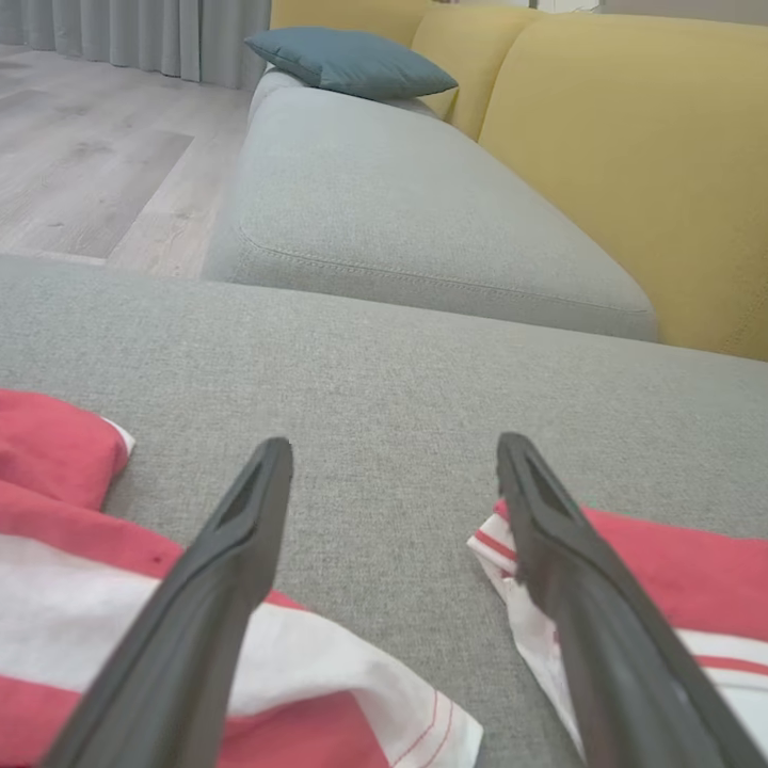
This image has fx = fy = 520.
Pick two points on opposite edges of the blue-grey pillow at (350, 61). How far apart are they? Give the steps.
Actual size: about 65.3 cm
Edges: (248, 39), (456, 85)
Apparent size = sqrt((456 - 248)^2 + (85 - 39)^2) = 213 px
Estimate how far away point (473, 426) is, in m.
0.277
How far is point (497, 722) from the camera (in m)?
0.162
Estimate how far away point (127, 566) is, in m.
0.149
